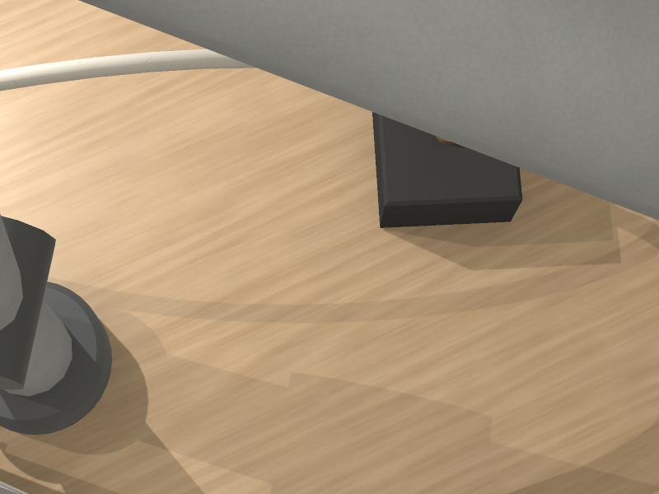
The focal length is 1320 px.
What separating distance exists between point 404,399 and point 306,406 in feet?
0.181

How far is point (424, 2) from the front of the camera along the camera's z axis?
206 mm

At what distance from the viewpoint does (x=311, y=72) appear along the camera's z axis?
0.216 metres

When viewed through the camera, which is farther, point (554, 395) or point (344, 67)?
point (554, 395)

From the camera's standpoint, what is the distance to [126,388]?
0.750m

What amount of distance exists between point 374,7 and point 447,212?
21.63 inches

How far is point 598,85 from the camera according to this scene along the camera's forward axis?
8.86 inches

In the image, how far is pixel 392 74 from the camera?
0.216 m

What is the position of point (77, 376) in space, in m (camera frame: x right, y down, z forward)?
(-0.137, 0.070, 0.716)

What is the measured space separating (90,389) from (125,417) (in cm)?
3.8

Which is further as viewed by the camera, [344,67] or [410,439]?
[410,439]

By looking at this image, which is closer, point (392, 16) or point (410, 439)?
point (392, 16)

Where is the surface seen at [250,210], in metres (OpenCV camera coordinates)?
(-0.047, -0.022, 0.779)

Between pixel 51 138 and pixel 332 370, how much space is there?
0.712 feet

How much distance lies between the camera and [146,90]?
79.7 cm

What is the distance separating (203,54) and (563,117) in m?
0.392

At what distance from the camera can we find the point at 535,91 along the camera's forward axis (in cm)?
22.3

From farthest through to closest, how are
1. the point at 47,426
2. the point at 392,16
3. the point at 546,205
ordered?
the point at 546,205, the point at 47,426, the point at 392,16

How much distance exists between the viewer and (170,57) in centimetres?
59.7

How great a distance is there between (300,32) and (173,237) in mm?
575

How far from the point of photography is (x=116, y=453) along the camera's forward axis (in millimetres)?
740

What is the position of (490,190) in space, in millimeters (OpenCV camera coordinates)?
(89, -31, 734)

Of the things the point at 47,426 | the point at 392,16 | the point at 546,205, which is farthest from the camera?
the point at 546,205
